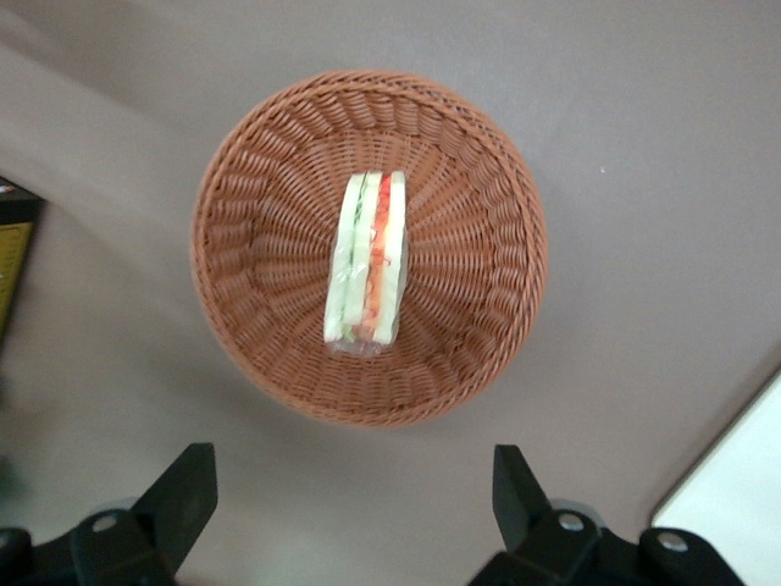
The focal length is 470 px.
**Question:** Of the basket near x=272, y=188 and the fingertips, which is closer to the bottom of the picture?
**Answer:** the fingertips

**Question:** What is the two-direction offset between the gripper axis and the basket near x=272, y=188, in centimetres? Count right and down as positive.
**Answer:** (-9.5, -10.6)

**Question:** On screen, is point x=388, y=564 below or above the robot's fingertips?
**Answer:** below

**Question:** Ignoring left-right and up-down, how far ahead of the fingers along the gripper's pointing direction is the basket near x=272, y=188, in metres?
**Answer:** 0.282

